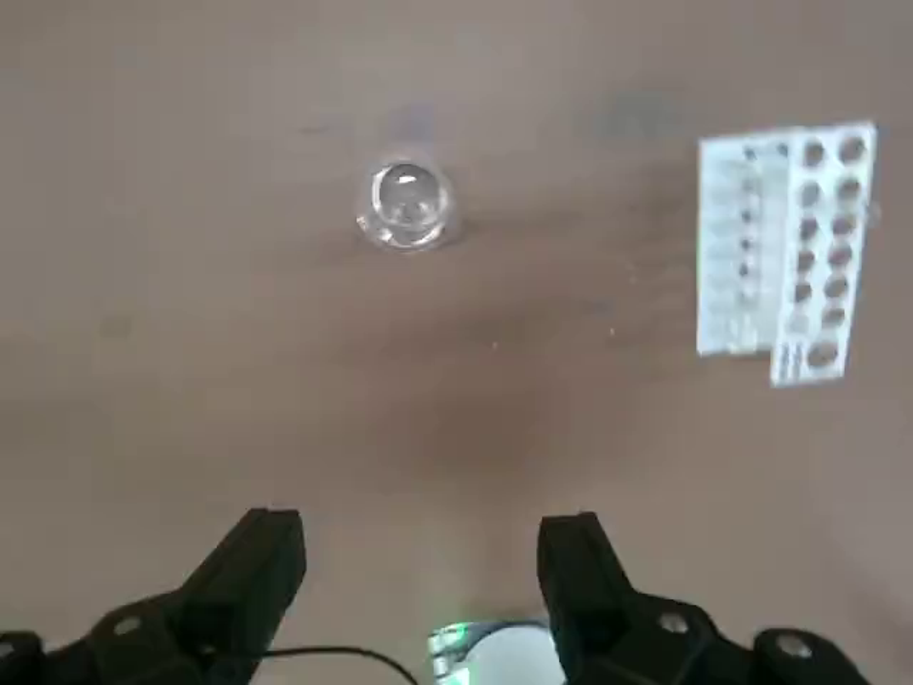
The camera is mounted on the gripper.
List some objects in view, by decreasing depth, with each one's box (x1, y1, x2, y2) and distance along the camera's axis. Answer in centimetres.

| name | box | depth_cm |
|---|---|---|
| white round device | [464, 626, 565, 685] | 69.3 |
| clear glass cup | [357, 154, 458, 251] | 53.5 |

